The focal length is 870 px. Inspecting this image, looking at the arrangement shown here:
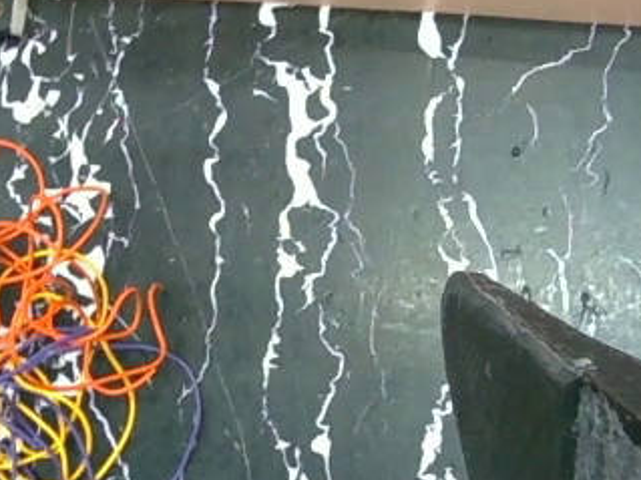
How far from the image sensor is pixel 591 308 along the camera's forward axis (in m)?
0.318

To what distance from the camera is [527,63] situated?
13.34 inches

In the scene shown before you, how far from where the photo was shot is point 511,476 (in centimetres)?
11.9

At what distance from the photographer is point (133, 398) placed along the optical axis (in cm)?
34.8

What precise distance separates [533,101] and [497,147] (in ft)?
0.073

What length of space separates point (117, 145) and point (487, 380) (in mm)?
275

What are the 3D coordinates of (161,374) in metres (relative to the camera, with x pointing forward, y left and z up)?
(0.350, 0.064, -0.054)

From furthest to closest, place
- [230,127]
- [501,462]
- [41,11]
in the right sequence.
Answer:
[41,11] > [230,127] > [501,462]

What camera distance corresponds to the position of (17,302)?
370mm

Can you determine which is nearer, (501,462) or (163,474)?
(501,462)

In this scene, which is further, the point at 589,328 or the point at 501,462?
the point at 589,328

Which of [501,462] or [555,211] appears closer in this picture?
[501,462]

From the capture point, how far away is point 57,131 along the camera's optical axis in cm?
38.1

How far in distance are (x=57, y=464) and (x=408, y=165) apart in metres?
0.183

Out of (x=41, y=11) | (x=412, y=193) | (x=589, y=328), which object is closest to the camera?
(x=589, y=328)

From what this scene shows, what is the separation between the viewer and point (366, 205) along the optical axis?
1.125 ft

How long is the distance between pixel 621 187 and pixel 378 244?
90mm

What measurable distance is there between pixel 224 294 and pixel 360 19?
12.6 cm

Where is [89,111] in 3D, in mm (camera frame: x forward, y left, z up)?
(379, 104, 57)

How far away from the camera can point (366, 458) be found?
0.327m

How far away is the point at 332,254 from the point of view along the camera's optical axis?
34.3 centimetres

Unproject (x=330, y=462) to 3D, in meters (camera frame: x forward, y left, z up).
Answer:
(0.329, -0.003, -0.082)

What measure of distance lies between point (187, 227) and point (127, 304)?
0.041 meters
